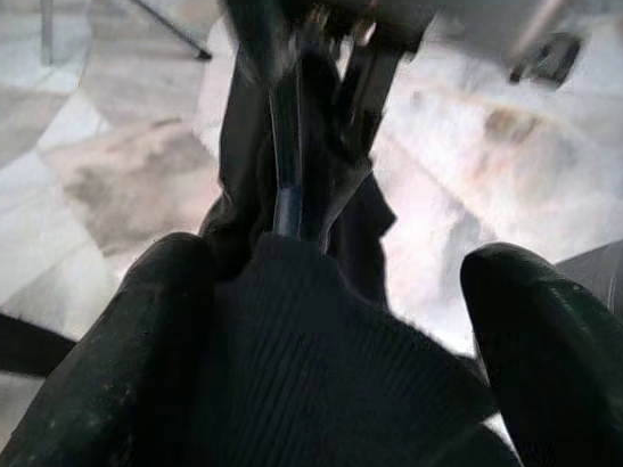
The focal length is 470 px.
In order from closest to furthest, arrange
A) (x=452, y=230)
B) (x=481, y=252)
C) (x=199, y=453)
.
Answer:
(x=199, y=453), (x=481, y=252), (x=452, y=230)

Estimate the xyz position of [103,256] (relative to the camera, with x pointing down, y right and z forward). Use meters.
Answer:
(0.048, -0.427, 0.935)

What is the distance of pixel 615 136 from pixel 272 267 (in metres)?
1.105

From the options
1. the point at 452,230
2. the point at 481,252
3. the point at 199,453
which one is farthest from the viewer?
the point at 452,230

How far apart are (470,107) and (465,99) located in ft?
0.081

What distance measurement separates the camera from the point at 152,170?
1.013 meters

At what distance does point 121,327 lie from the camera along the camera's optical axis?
6.3 centimetres

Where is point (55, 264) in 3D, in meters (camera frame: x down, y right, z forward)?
(0.065, -0.526, 0.933)

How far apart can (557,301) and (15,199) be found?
116.6cm

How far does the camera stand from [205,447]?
69 millimetres

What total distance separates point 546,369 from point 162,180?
100.8cm

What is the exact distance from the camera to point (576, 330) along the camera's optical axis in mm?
64

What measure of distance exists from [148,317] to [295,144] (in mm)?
54

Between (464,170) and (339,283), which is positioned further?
(464,170)

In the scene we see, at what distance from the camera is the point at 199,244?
90 millimetres

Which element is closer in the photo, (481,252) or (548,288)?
(548,288)

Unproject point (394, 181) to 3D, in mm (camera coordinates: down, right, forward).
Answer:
(-107, 173, 963)

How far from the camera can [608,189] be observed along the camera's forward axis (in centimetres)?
91.7

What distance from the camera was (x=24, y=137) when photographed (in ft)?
3.530

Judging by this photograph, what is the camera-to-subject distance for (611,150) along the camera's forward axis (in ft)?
3.119

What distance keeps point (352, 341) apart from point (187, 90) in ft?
3.684

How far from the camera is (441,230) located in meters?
0.911

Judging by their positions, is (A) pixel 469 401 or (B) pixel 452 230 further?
(B) pixel 452 230
